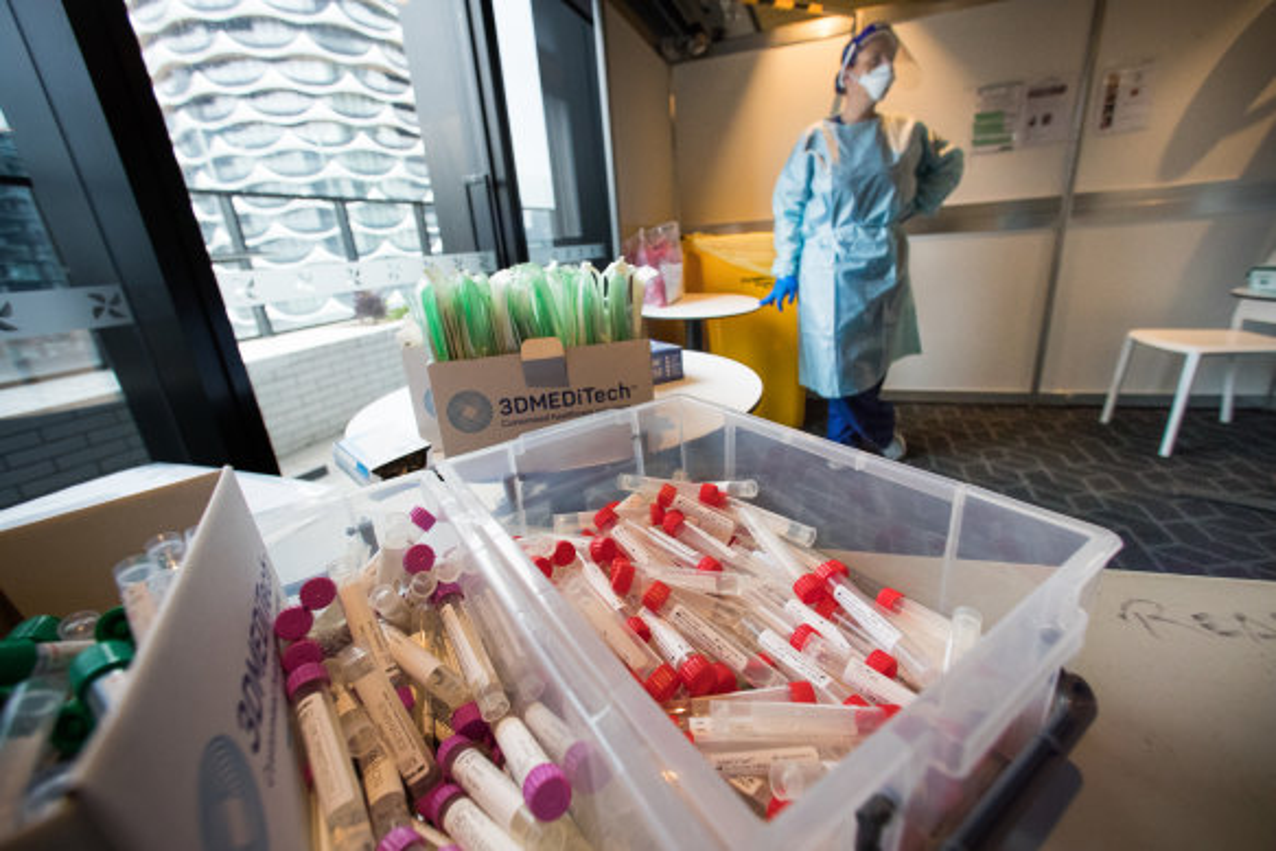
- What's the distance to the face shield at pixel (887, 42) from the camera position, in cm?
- Around 185 cm.
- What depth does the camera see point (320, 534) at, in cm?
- 81 cm from the camera.
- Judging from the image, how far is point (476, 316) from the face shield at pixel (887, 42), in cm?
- Approximately 171 cm.
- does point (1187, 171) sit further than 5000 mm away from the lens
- no
